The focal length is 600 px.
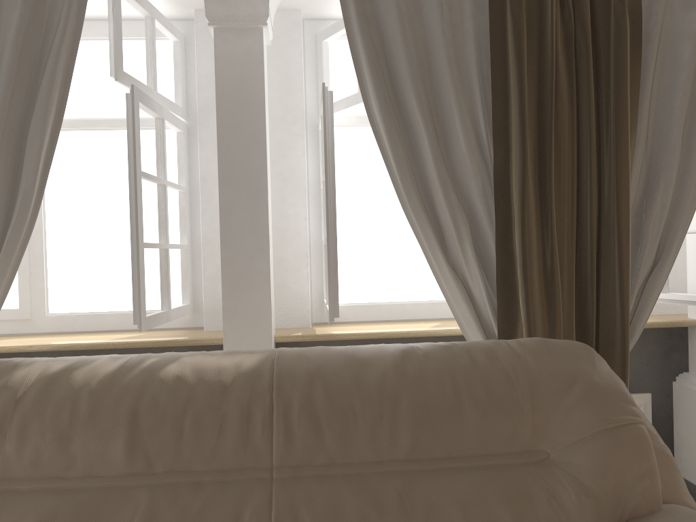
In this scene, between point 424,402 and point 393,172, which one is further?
point 393,172

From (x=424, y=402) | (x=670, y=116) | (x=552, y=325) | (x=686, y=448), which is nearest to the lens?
(x=424, y=402)

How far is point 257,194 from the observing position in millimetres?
2470

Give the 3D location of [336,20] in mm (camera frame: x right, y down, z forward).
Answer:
(-59, -1186, 2966)

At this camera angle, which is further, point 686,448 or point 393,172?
point 686,448

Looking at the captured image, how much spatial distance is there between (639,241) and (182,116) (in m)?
2.06

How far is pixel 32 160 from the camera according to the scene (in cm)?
205

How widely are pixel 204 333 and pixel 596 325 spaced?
1.66 meters

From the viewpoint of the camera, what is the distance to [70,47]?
207cm

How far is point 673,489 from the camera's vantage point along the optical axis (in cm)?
147

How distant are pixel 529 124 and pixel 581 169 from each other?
0.85 ft

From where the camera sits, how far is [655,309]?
297 centimetres

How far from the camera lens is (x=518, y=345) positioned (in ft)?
5.23

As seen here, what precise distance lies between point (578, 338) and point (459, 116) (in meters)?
0.91

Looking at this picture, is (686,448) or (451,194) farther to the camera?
(686,448)

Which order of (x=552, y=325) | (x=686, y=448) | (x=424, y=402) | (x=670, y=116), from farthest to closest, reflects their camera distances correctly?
(x=686, y=448) → (x=670, y=116) → (x=552, y=325) → (x=424, y=402)

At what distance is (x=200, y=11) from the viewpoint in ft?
9.19

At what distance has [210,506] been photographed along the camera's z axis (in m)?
1.29

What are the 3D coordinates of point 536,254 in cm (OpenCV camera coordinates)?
(65, -2, 207)

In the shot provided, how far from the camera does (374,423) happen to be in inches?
54.7

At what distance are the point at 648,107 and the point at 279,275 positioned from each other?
1.68m

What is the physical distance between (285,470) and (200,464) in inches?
7.4

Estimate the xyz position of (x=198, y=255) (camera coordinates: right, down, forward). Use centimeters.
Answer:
(-73, -3, 292)
